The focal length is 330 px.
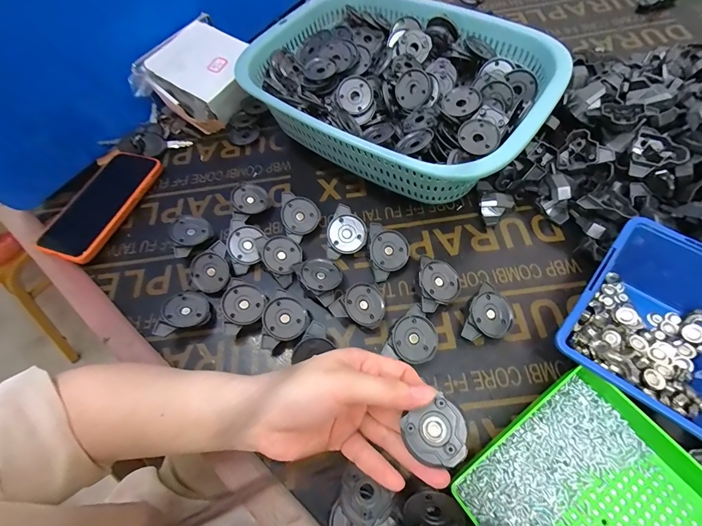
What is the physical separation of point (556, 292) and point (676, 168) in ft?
0.526

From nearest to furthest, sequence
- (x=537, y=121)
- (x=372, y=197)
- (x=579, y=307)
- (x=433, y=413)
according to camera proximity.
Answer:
1. (x=433, y=413)
2. (x=579, y=307)
3. (x=537, y=121)
4. (x=372, y=197)

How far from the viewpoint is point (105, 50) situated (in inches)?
15.01

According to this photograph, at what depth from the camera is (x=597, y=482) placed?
9.73 inches

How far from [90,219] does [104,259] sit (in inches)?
3.69

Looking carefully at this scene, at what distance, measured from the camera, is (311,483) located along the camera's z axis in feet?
0.935

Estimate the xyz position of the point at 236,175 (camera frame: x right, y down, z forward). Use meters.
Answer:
(-0.153, -0.117, 0.448)

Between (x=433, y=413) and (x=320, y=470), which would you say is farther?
(x=320, y=470)

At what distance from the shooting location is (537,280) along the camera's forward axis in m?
0.340

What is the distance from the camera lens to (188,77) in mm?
503

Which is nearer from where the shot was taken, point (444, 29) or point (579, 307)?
point (579, 307)

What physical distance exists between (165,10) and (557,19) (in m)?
0.577

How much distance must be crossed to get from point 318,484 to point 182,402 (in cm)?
13.6

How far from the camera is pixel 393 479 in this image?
0.702 ft

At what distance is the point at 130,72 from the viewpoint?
465 mm

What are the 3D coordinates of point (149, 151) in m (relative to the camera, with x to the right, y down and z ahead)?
(-0.284, -0.158, 0.472)

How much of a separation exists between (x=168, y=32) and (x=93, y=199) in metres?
0.251

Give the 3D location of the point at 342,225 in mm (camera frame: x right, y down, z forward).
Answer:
(-10, -41, 365)

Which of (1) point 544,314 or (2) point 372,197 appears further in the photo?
(2) point 372,197

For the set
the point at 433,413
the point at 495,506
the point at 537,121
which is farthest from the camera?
the point at 537,121

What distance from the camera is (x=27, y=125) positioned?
368 millimetres

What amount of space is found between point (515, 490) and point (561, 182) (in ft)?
0.925

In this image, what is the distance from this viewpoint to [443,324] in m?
0.328
